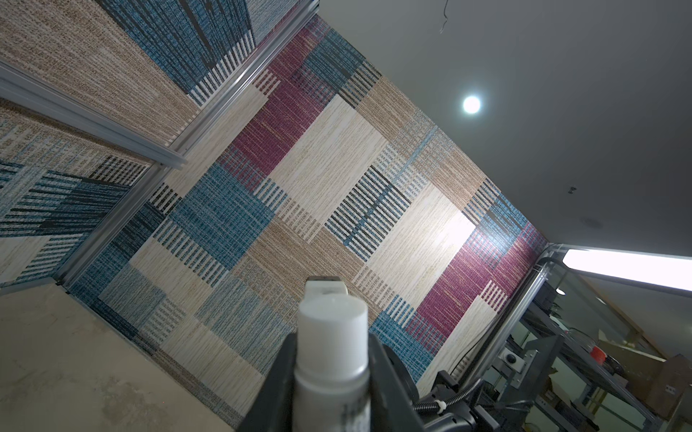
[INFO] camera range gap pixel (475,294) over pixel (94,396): 0.30 m
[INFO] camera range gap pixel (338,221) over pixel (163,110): 0.16 m
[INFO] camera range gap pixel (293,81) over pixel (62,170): 0.25 m
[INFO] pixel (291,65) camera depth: 0.69 m
